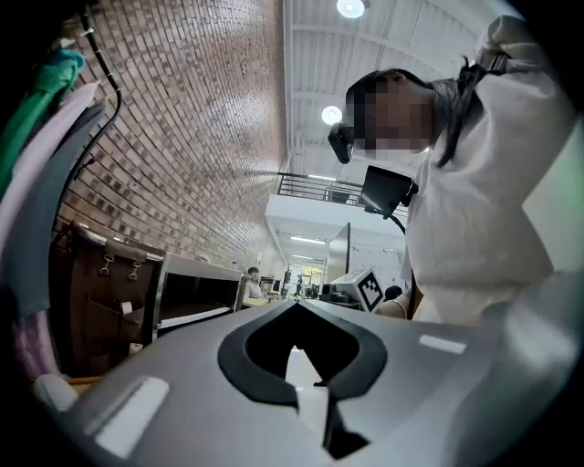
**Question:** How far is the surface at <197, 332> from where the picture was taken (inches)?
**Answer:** 2.0 in from the camera.

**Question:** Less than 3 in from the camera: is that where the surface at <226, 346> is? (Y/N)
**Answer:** Y

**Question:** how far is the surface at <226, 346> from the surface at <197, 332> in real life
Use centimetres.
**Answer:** It comes to 2.0 cm.

